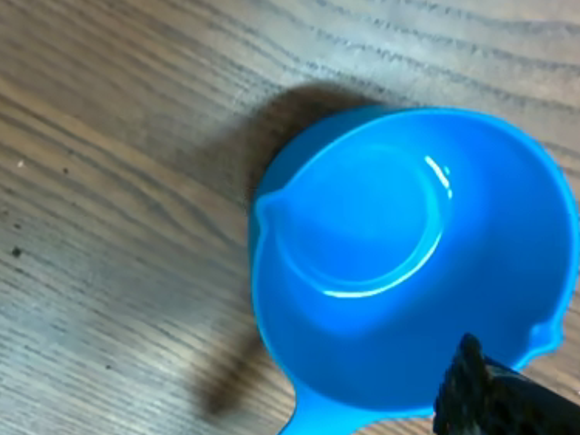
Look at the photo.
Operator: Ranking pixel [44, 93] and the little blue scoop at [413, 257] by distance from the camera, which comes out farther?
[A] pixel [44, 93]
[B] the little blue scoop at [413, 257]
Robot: [B]
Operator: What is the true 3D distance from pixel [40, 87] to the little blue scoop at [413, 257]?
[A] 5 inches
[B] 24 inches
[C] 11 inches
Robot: [A]
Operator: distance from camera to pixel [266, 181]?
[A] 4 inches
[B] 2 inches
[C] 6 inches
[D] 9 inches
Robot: [C]
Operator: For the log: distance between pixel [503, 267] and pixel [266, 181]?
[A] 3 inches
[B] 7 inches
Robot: [A]
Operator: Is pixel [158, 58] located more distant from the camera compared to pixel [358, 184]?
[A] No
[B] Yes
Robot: [A]
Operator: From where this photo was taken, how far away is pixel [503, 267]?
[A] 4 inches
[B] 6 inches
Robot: [B]
